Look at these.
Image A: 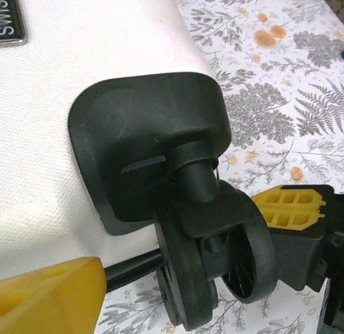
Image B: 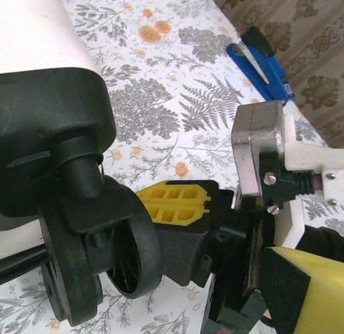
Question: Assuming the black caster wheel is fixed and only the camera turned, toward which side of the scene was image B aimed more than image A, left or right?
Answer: right

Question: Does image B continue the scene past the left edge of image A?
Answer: no

